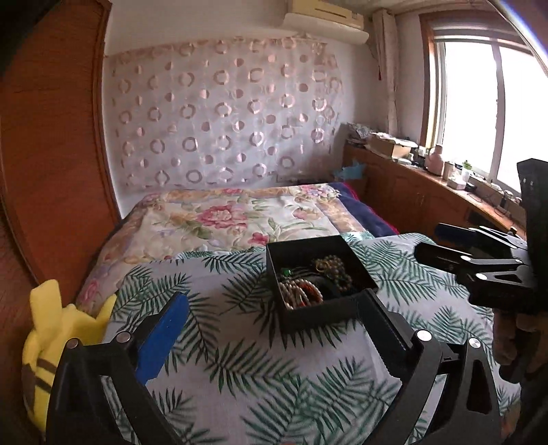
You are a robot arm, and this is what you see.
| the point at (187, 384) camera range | 0.18 m |
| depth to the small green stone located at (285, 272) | 0.32 m |
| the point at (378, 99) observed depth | 1.73 m |
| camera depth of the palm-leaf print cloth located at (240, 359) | 0.22 m |
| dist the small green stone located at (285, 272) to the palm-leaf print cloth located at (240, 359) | 0.15 m |
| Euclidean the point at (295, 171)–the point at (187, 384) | 2.13 m |
